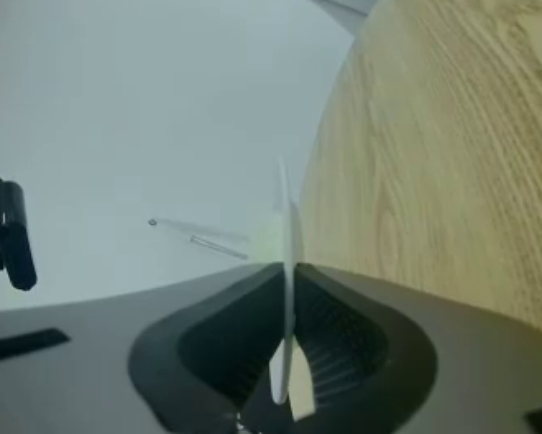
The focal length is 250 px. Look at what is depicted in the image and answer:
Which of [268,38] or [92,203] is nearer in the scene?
[268,38]

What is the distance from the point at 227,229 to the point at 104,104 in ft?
2.112

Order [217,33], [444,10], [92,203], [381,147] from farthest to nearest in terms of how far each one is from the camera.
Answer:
[92,203], [217,33], [381,147], [444,10]

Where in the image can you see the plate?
(284, 224)

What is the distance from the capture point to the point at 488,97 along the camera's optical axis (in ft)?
0.305

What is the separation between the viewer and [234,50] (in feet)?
2.415

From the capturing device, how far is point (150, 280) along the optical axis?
940 millimetres

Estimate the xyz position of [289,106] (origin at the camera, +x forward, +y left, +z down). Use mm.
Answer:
(801, -62, -383)

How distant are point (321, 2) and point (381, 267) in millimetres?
982

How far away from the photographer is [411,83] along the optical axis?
0.165m

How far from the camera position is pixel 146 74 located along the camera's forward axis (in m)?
0.744

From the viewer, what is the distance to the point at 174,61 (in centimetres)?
73.7

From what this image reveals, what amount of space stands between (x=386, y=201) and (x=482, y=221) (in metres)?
0.096

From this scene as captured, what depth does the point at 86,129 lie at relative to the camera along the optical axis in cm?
78.1

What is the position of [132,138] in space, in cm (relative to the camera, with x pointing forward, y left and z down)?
(80.2, 50.1, -25.2)

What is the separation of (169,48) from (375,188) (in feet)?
2.909

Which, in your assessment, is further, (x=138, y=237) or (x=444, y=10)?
(x=138, y=237)

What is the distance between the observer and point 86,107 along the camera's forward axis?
0.760 meters
